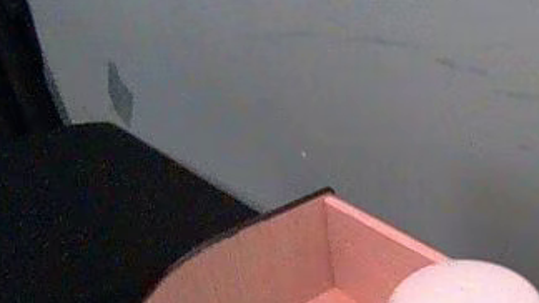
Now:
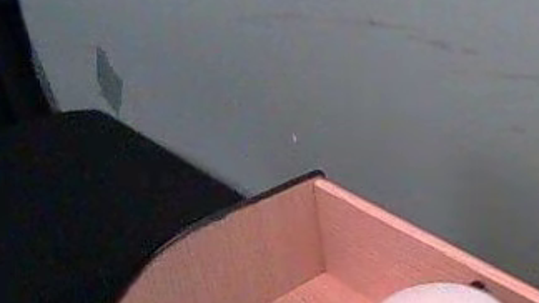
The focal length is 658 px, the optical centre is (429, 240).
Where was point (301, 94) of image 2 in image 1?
[311, 110]
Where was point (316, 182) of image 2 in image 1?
[326, 199]
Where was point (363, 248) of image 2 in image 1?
[372, 265]
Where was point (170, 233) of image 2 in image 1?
[180, 247]
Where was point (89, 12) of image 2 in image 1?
[101, 28]
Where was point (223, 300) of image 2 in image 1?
out of view
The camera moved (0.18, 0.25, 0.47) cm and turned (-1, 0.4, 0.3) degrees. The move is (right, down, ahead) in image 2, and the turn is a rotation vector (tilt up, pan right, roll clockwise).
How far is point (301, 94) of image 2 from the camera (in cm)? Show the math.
Match in image 1: (311, 110)
Lens distortion: small
With the camera's turn undone = (311, 110) rotated by (1, -0.4, -0.3) degrees = (305, 98)
Disparity in x = 305 - 301 = 4 px, too small to triangulate
Estimated depth ≈ 45.7 cm
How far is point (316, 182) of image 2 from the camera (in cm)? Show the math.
Match in image 1: (326, 199)
Lens distortion: small
With the camera's turn undone = (326, 199) rotated by (1, -0.4, -0.3) degrees = (321, 188)
Disparity in y = 188 - 182 = 6 px, too small to triangulate
Estimated depth ≈ 31.1 cm
